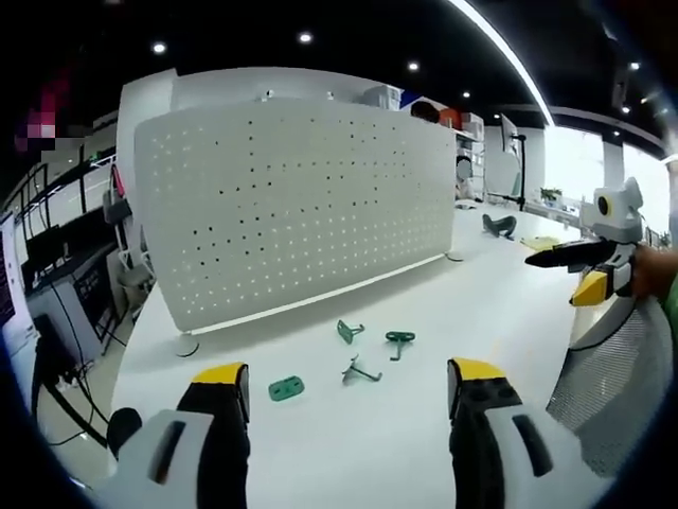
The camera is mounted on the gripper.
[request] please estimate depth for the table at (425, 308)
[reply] About 15.5 inches
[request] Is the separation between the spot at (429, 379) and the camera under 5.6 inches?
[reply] No
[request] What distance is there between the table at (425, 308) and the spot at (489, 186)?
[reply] About 213.9 inches
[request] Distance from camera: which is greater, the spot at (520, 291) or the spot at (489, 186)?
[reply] The spot at (489, 186)
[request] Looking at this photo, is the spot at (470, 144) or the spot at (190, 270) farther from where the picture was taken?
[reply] The spot at (470, 144)
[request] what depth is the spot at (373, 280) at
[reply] About 19.9 inches
